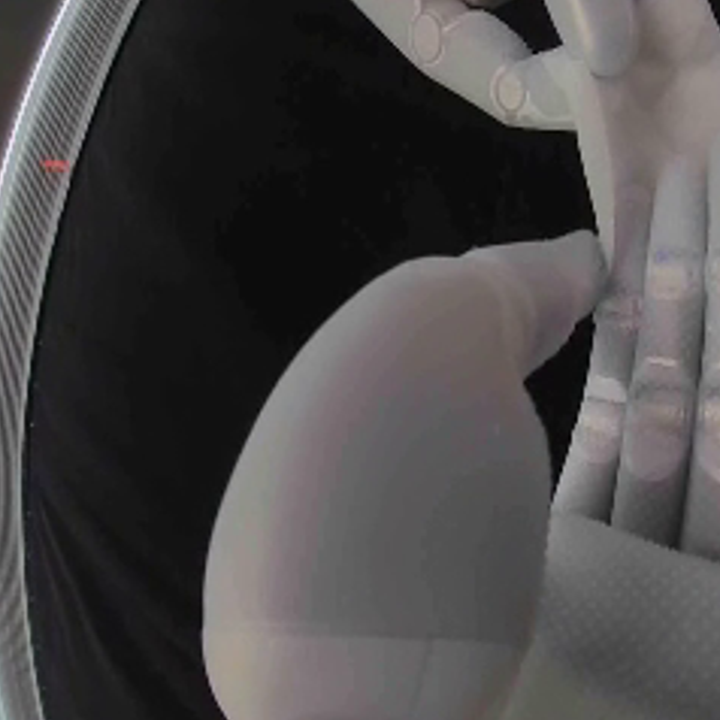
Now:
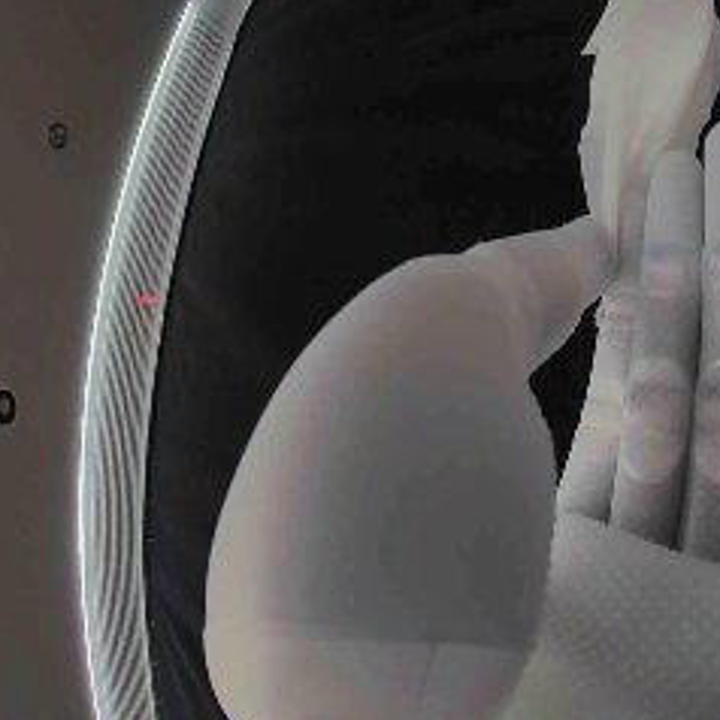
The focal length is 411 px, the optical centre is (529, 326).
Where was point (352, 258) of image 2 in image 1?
[270, 174]
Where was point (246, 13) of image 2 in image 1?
out of view
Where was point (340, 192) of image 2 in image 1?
[269, 100]
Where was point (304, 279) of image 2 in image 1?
[218, 183]
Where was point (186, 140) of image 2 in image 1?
[121, 0]
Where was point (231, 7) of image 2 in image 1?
out of view
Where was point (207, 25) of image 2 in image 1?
out of view
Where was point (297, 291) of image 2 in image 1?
[210, 194]
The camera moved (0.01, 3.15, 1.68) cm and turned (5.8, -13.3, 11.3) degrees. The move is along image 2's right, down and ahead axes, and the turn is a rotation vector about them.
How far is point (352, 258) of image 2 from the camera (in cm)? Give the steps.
Same point in image 1: (270, 174)
Lens distortion: too large to triangulate
Estimated depth ~ 71.8 cm
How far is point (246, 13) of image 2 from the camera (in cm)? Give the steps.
Same point in image 1: out of view, so can't triangulate
Estimated depth ~ 105.0 cm
